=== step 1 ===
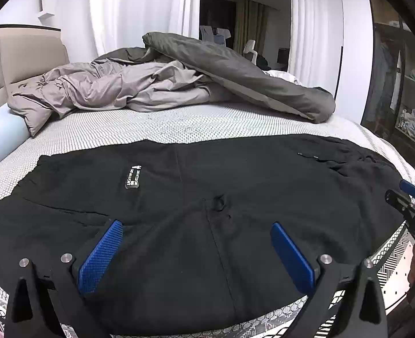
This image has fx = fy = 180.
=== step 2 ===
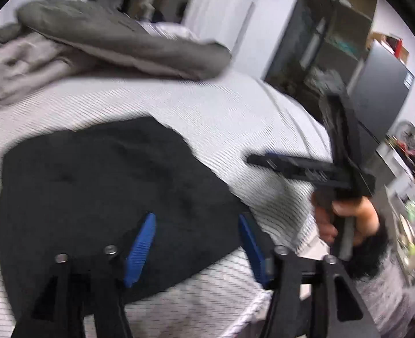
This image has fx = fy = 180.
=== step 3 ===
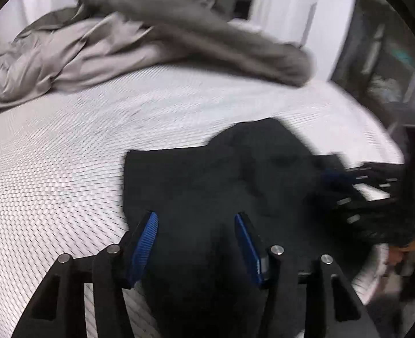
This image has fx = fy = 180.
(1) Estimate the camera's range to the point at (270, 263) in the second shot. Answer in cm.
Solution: 7.3 cm from the camera.
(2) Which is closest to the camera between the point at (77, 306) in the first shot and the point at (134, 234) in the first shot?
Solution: Going with the point at (77, 306) in the first shot.
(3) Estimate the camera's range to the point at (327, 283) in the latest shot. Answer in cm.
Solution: I'd estimate 4.7 cm.
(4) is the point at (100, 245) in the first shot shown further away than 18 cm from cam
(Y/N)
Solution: N
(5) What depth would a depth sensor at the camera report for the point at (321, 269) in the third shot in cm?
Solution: It's roughly 5.6 cm from the lens.
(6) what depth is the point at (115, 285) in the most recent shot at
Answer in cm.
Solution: That's 5.1 cm.
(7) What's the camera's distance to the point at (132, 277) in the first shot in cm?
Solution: Maybe 15.1 cm.
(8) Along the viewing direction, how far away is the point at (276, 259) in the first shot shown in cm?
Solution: Maybe 18.6 cm.
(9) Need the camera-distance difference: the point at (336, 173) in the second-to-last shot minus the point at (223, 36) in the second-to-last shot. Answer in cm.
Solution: I'd say -144.5 cm.
